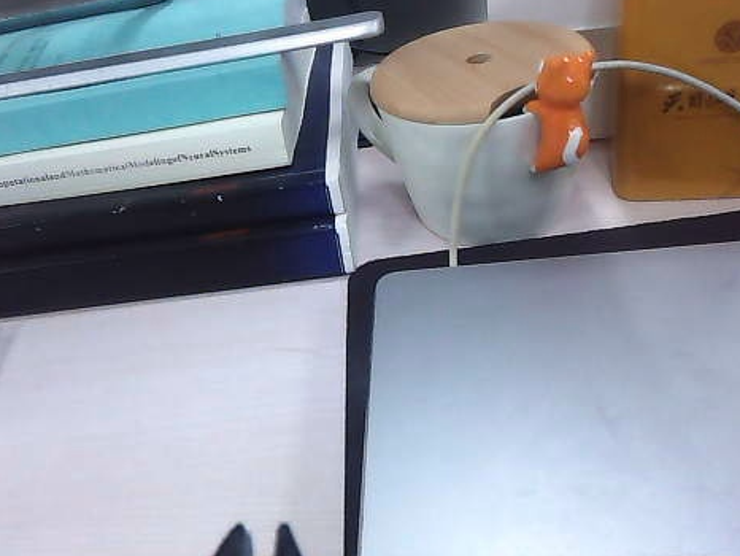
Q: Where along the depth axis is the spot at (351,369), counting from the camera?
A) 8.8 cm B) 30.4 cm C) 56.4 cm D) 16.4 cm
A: B
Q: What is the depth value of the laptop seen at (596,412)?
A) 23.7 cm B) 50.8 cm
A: A
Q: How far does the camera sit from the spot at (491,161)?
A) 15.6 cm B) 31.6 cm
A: B
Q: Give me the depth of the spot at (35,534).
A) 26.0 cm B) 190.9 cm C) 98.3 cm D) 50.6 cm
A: A
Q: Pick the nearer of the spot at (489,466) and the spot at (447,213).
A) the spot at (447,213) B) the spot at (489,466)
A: B
